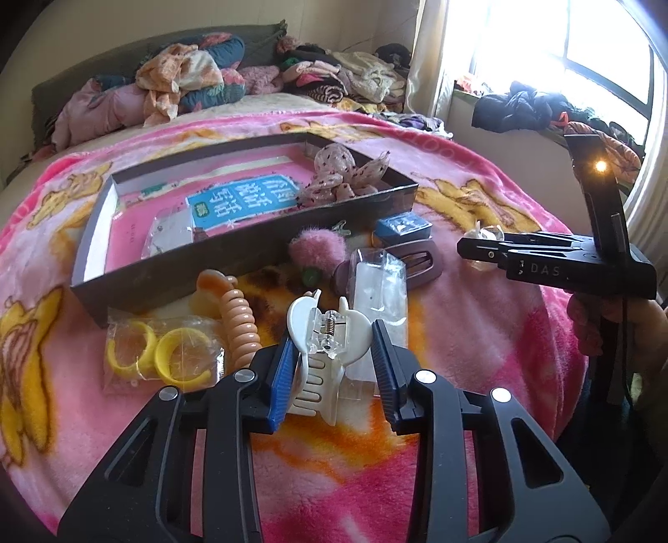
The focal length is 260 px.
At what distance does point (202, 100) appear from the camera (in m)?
0.855

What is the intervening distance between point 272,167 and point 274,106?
2.546 feet

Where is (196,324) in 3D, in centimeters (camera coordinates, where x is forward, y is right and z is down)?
(13.1, -7.9, 3.4)

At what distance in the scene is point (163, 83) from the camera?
698 millimetres

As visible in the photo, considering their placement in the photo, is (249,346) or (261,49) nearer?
(249,346)

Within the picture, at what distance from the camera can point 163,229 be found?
18.1 cm

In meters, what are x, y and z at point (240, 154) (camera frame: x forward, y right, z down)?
(0.325, -0.132, -0.158)

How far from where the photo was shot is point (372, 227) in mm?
229

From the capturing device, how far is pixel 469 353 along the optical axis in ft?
0.488

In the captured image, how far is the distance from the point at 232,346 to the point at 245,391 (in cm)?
5.7

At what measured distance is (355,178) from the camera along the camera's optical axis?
25.3cm

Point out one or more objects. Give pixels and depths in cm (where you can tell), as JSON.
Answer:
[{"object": "dotted bow", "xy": [342, 176], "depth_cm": 26.1}, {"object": "dark shallow box", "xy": [234, 259], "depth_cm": 16.0}, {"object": "clear packet", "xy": [380, 293]}, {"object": "pink pompom", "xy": [317, 251], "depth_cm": 16.2}, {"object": "orange coil tie", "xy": [238, 322]}]

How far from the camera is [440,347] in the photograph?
152mm

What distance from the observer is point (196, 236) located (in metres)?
0.198

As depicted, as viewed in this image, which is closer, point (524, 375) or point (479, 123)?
point (524, 375)

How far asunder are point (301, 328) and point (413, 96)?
6.475 ft

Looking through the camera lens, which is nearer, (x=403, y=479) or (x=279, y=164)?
(x=403, y=479)

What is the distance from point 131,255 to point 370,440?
226mm
